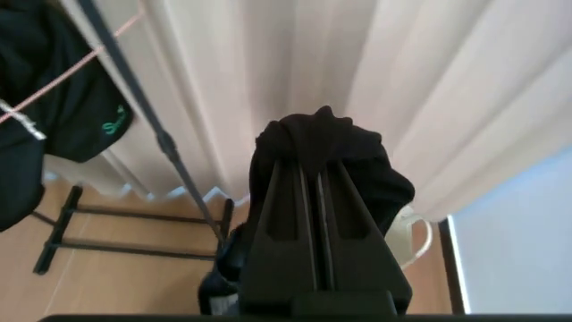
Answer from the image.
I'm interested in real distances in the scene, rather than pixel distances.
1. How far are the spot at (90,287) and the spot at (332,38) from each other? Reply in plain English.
The 3D distance between the spot at (90,287) and the spot at (332,38) comes to 134.7 cm.
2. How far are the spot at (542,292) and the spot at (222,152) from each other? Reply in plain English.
The 3D distance between the spot at (542,292) and the spot at (222,152) comes to 105.3 cm.
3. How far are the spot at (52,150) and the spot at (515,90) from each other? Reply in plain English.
The 3D distance between the spot at (52,150) and the spot at (515,90) comes to 109.0 cm.
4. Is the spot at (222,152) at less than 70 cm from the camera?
no
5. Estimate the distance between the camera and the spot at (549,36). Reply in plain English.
As far as I can tell, the spot at (549,36) is 47.8 cm from the camera.
